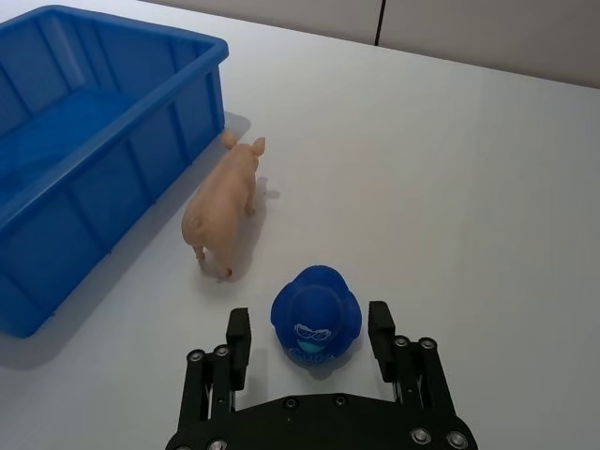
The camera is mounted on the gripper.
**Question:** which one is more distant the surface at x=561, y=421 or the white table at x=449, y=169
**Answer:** the white table at x=449, y=169

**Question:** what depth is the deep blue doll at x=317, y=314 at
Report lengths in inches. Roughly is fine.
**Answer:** 6 in or so.

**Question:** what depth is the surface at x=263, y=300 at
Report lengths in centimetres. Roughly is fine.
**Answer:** I'd estimate 22 cm.

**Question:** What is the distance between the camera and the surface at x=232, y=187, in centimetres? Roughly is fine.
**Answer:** About 21 cm.

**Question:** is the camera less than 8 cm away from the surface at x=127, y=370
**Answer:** nope

